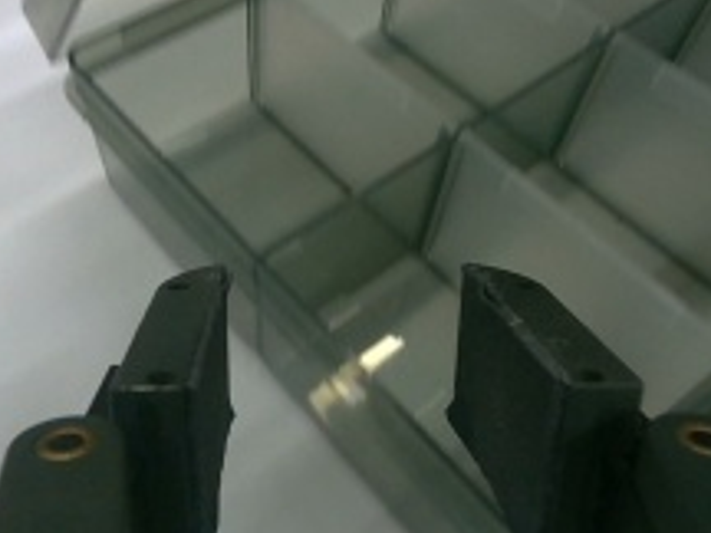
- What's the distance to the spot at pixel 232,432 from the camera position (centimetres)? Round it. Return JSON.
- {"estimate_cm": 14}
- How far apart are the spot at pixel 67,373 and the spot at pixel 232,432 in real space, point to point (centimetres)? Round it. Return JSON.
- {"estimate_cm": 4}
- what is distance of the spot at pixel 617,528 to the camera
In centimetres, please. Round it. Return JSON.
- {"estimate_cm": 7}
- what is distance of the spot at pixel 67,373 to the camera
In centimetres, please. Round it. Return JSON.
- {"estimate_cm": 15}
